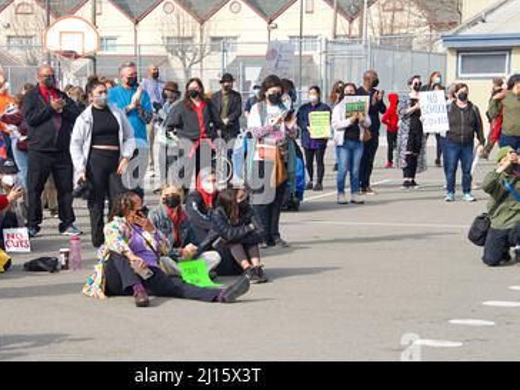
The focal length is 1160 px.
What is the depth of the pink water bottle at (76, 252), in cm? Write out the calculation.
Endpoints: (75, 235), (75, 270)
True size ≈ 35.4 cm
Size in the image = 270 - 235 = 35 px
Depth = focal length · true size / size in the image = 1160 · 35.4 / 35 = 1173.3 cm
